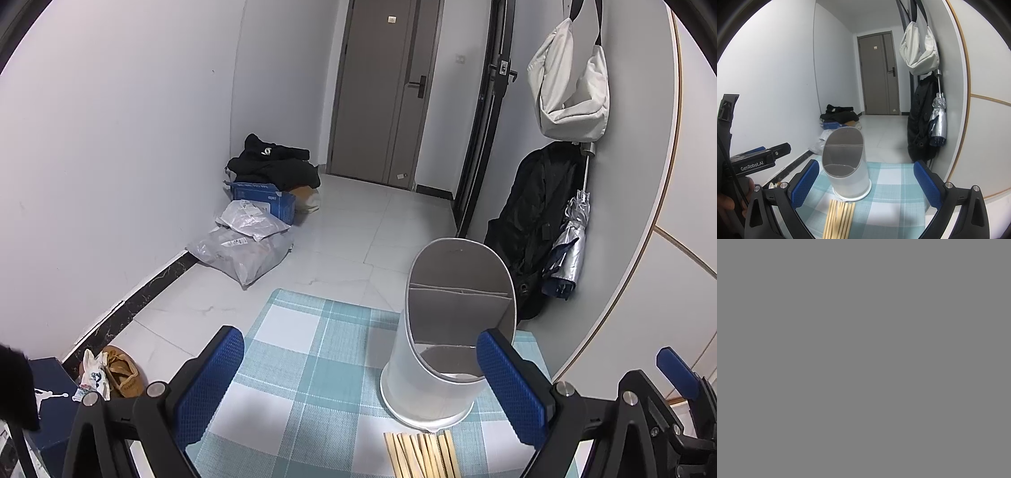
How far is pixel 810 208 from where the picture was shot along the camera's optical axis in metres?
0.229

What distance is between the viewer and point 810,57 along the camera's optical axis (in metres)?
1.127

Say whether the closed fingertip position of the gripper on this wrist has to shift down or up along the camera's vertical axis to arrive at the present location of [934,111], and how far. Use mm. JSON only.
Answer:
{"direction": "up", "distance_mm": 107}

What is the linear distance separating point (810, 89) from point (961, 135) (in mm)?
1482

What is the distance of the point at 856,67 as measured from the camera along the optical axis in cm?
241.6

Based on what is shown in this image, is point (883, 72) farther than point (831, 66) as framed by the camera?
Yes

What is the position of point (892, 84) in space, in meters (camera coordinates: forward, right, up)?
(2.377, 0.561, 0.957)

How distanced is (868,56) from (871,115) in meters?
1.439

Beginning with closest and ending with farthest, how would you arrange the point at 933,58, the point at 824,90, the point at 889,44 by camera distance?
the point at 933,58 → the point at 824,90 → the point at 889,44

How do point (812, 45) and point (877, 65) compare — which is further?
point (877, 65)

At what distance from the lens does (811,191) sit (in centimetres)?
29.2

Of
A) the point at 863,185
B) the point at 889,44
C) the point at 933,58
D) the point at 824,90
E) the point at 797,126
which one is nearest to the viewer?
the point at 863,185

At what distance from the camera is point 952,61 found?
0.264 metres

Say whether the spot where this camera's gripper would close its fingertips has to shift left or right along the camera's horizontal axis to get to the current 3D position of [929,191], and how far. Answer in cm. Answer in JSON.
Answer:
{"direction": "right", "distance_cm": 4.9}

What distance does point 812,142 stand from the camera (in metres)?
1.313

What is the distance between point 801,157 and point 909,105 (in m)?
2.305

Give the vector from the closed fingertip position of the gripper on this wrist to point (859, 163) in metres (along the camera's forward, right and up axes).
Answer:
(0.107, -0.017, -0.042)

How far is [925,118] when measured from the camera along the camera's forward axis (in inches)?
18.39

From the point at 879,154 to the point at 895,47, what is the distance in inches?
88.72

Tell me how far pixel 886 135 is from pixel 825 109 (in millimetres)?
956

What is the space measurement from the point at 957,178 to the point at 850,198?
0.421 meters

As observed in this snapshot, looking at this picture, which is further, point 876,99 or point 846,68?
point 876,99

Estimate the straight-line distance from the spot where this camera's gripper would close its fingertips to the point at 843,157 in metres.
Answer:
0.173

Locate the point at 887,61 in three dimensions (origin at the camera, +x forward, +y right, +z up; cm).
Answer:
(219.3, 44.2, 148.1)

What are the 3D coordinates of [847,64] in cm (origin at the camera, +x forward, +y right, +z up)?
(204.5, -40.4, 129.8)

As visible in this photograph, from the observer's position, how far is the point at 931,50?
1.105ft

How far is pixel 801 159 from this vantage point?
1105mm
